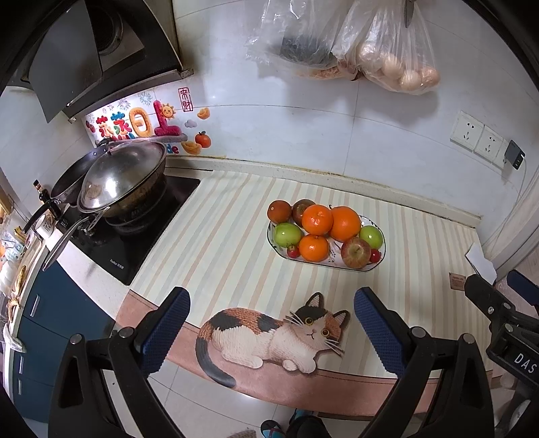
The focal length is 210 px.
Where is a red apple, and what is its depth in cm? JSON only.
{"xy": [355, 253], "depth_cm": 37.6}
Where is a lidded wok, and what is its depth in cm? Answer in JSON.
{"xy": [122, 178], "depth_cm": 40.8}
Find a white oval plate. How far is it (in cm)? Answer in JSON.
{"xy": [335, 257], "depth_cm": 43.7}
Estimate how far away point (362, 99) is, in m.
0.369
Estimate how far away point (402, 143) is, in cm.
41.0
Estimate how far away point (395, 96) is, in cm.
32.9
